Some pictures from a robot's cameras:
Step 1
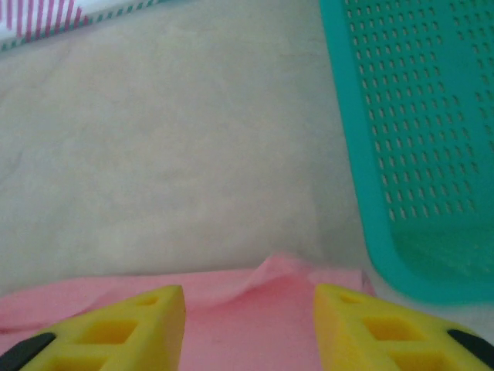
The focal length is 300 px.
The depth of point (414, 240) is 24.5 cm.
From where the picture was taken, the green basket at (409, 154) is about 26.4 cm away.
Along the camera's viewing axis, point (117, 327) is 7.1 cm out.
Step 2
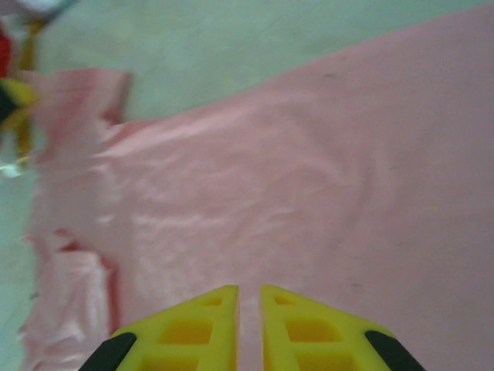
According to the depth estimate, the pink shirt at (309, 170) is 21.7 cm from the camera.
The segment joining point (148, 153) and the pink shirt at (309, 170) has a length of 17.9 cm.
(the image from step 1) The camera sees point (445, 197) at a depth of 25.3 cm.
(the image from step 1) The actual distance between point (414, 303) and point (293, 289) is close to 9.7 cm.
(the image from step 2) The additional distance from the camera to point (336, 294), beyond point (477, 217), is 4.0 cm.
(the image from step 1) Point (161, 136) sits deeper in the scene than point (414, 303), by 5.8 cm.
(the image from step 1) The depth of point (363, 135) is 16.6 cm.
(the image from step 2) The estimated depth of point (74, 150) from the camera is 40.4 cm.
